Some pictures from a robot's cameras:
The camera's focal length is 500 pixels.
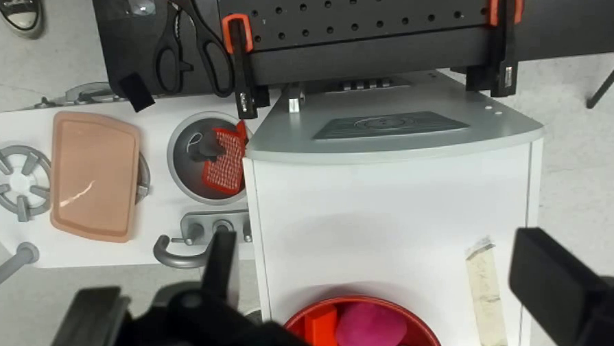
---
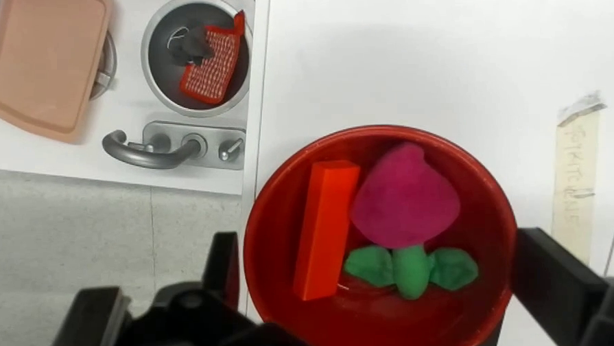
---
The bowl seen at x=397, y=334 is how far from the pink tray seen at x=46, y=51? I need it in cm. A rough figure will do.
62 centimetres
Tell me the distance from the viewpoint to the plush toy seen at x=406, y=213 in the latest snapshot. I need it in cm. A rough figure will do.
30 centimetres
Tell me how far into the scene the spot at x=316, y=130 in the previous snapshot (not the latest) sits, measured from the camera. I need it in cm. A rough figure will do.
50 centimetres
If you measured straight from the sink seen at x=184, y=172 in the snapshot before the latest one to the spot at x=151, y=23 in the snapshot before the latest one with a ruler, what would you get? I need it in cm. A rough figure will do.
37 centimetres
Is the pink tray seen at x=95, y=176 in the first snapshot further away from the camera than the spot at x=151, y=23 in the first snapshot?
Yes
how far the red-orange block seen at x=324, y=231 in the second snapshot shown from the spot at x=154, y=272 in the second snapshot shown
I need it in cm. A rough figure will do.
103 centimetres
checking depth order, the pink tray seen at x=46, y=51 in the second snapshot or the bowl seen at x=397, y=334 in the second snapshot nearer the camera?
The bowl
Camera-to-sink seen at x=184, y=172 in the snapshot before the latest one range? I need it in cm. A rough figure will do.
88 centimetres
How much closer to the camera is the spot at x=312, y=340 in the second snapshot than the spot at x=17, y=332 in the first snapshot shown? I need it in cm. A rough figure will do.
121 centimetres
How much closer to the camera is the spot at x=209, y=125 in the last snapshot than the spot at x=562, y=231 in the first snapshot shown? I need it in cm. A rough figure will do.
59 centimetres
